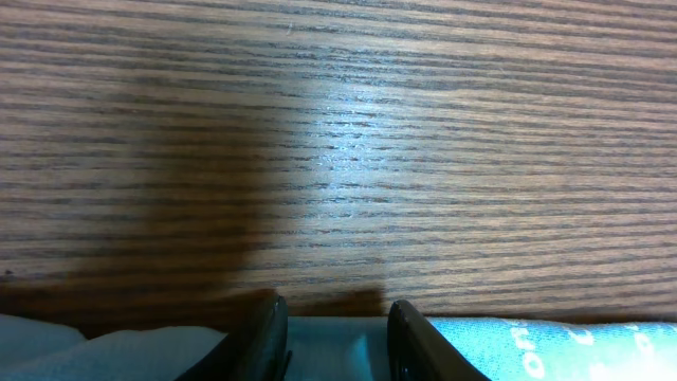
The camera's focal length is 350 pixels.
[INFO] jaws-to-cloth at pixel (518, 349) translation (centimetres; count right and up and forward as positive): [+5.7, -1.9, +0.3]
